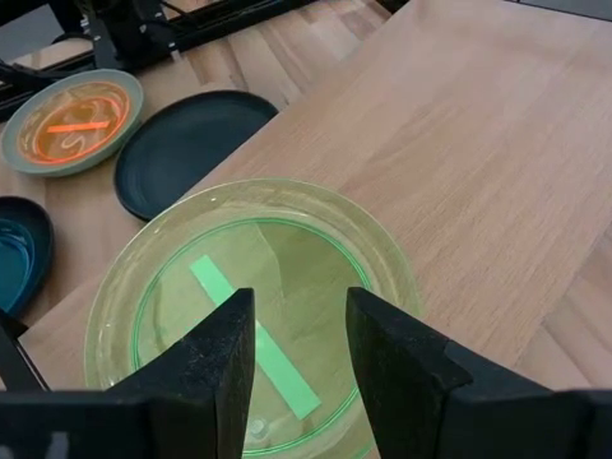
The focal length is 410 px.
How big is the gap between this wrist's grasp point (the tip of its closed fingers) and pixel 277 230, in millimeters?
119

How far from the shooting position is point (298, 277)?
21.7 centimetres

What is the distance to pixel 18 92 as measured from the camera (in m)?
0.591

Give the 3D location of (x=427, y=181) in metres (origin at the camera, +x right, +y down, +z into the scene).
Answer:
(0.070, -0.028, 0.248)

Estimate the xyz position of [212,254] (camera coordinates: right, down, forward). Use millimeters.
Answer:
(-51, 14, 222)

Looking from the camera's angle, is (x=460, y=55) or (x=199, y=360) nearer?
(x=199, y=360)

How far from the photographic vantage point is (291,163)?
0.870 ft

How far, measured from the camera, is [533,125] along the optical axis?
0.265 meters

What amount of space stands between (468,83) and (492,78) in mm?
16

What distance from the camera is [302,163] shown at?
264mm

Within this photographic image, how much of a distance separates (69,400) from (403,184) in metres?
0.232

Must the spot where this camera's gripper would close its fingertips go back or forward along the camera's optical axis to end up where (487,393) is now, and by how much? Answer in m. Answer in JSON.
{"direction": "back", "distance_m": 0.051}

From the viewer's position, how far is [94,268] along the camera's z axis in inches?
16.06

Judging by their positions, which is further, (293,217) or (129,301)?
(293,217)

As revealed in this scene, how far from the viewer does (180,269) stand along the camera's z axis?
8.55 inches

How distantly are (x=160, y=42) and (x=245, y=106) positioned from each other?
234mm

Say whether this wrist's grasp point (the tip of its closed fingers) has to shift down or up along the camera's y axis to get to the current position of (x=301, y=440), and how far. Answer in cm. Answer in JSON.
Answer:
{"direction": "down", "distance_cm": 6.6}

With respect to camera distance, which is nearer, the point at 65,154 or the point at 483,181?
the point at 483,181

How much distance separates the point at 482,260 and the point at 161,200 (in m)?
0.323

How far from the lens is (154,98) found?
0.564 meters

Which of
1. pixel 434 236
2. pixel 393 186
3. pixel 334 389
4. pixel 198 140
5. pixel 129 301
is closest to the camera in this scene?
pixel 334 389

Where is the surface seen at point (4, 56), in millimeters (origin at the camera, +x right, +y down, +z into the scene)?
(-560, -322, 714)

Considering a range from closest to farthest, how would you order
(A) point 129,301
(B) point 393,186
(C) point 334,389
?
(C) point 334,389 < (A) point 129,301 < (B) point 393,186

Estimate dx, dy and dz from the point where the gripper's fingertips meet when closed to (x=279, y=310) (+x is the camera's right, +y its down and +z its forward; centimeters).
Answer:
(-1.3, 2.1, 9.9)

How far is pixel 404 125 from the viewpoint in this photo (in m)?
0.276

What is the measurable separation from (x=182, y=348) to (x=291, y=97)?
49.9cm

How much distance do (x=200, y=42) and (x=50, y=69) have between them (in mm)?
247
